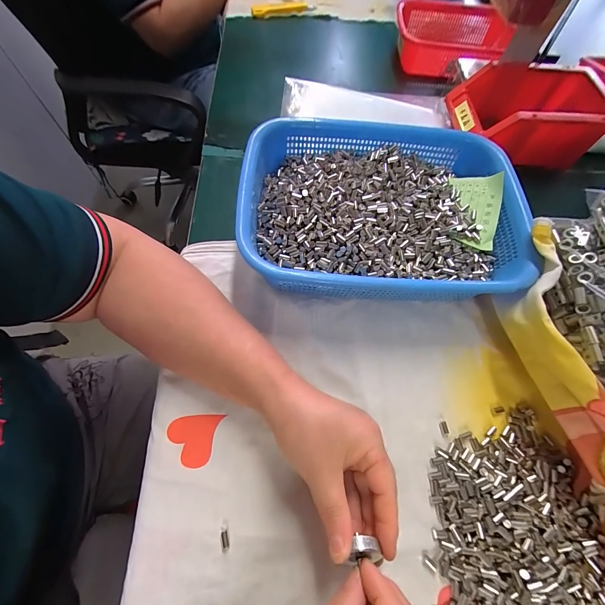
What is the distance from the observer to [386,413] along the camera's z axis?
11.01 inches

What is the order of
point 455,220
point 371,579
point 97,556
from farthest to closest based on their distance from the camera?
point 97,556 > point 455,220 > point 371,579

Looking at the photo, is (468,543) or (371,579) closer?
(371,579)

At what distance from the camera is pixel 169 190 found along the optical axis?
1.224m

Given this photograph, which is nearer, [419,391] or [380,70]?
[419,391]

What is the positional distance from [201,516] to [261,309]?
0.181m

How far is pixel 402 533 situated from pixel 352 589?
82 millimetres

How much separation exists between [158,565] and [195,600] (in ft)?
0.121

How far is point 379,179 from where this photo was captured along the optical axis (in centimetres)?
32.8

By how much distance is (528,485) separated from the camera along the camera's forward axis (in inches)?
9.79

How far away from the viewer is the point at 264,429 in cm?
26.1

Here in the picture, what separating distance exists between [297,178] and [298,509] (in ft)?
1.037

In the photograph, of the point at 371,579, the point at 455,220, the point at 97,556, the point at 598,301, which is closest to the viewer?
the point at 371,579

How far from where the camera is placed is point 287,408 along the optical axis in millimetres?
210

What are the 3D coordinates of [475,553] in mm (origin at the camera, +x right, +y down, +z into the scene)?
(136, 197, 231)

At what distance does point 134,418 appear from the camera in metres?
0.384

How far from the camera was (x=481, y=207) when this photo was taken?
1.061 feet

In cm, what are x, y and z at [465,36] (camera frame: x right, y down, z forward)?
(32.4, -52.9, 58.5)

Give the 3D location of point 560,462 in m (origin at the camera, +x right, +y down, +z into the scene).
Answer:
(0.231, 0.143, 0.264)

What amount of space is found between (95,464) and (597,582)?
50.4 cm

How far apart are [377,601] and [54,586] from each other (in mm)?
286

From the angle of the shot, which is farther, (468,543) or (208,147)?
(208,147)

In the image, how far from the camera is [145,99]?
2.293ft
